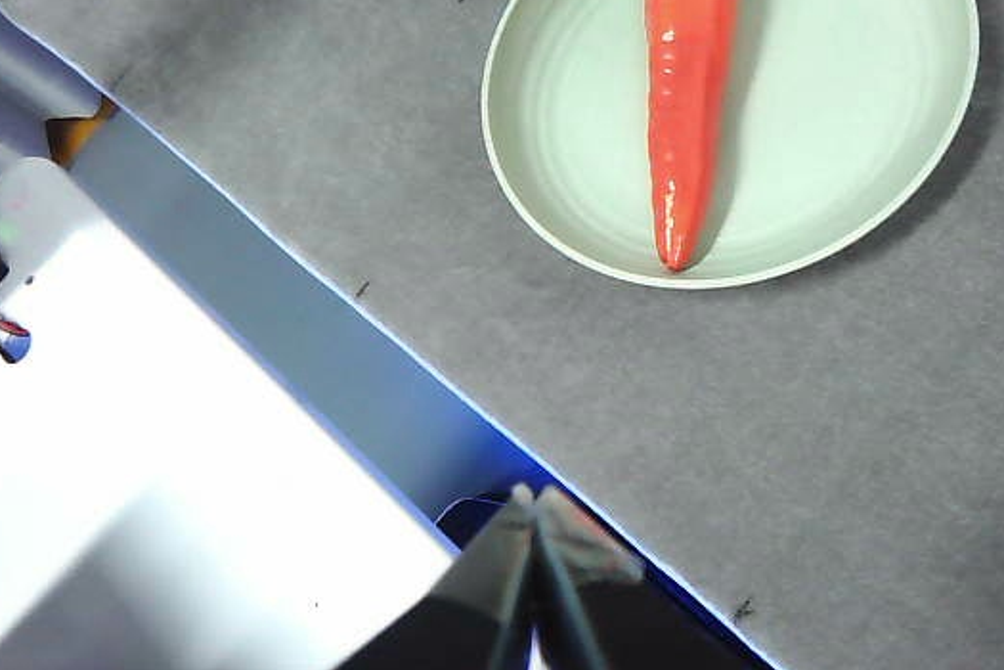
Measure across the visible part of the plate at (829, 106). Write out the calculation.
Actual span ≈ 19.5 cm
Edges: (483, 139), (978, 48)
Apparent span = √((978 - 483)² + (139 - 48)²) = 503 px
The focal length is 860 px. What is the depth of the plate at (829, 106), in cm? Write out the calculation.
Depth = focal length · actual span / apparent span = 860 · 19.5 / 503 = 33.3 cm
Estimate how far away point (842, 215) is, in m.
0.33
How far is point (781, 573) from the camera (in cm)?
31.1
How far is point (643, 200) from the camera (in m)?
0.37
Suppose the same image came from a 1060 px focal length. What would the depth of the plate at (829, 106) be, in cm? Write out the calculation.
Depth = focal length · actual span / apparent span = 1060 · 19.5 / 503 = 41.1 cm
